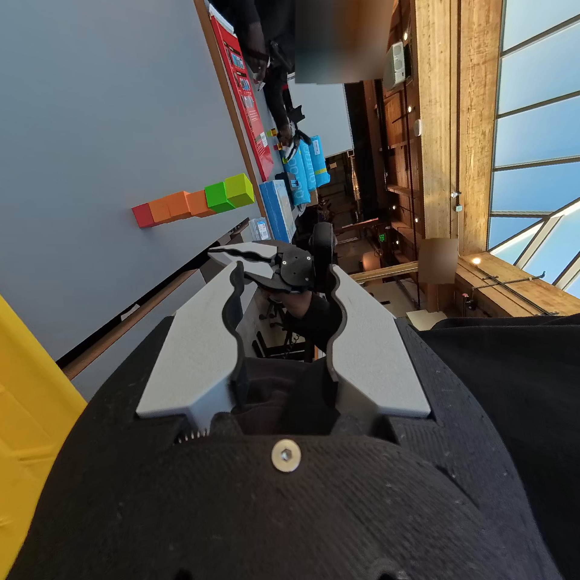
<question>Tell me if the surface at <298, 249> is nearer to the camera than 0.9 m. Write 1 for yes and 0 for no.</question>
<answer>1</answer>
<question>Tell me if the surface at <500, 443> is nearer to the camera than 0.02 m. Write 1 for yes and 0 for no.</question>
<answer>0</answer>
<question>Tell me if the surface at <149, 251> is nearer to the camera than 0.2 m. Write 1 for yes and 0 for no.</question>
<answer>0</answer>
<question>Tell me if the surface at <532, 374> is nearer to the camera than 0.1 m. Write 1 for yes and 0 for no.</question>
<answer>0</answer>
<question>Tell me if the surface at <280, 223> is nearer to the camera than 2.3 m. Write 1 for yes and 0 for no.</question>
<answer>1</answer>
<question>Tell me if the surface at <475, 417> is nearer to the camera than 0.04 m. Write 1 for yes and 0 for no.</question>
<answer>0</answer>
